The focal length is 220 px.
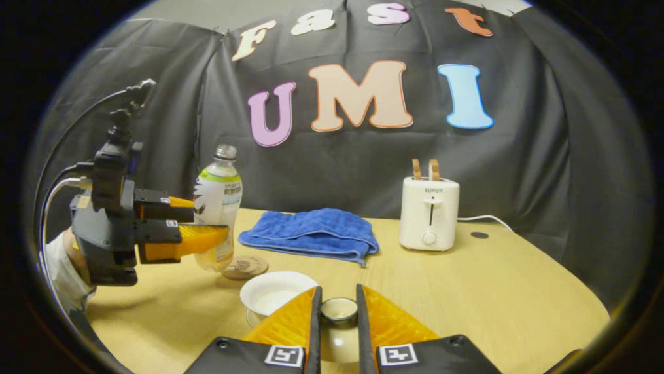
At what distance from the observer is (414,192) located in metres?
0.431

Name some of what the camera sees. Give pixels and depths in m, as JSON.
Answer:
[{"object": "teacup", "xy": [275, 293], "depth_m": 0.196}, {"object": "lid", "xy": [339, 309], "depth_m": 0.114}, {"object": "coaster", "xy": [245, 267], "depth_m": 0.358}]

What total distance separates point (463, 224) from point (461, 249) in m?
0.227

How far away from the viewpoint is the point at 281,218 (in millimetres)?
612

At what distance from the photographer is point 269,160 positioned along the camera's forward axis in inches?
36.20

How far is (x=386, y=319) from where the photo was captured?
8.9 cm

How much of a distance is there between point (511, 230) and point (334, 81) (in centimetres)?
90.7

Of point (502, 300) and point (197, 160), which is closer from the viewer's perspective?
point (502, 300)

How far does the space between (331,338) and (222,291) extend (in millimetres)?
272

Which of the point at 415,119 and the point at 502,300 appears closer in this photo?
the point at 502,300

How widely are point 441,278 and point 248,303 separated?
319 millimetres

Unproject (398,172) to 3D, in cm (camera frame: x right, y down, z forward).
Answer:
(24.2, -6.3, 74.7)

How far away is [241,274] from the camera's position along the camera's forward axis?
1.080ft

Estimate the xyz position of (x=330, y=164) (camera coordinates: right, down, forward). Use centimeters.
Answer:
(-0.8, -10.0, 83.2)

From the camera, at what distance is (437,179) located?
1.589 ft

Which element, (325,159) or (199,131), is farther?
(199,131)

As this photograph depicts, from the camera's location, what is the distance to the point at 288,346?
0.065 meters

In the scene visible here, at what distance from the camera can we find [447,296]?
0.814 feet
